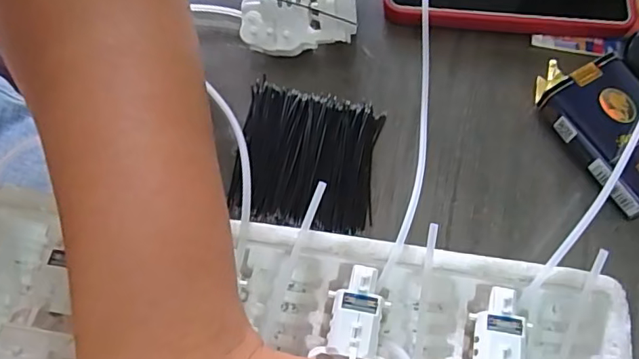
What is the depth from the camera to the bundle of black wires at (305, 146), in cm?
29.8
